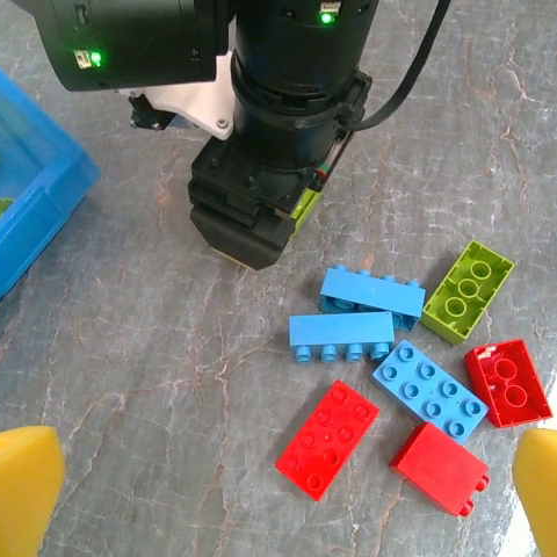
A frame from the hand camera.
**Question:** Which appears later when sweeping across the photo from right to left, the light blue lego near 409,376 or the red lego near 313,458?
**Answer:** the red lego

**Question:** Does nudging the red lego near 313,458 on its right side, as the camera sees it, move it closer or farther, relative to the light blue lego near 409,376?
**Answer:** farther

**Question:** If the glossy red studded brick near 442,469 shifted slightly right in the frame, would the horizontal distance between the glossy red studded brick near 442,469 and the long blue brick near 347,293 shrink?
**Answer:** no

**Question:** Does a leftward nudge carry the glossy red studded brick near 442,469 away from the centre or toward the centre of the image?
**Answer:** toward the centre

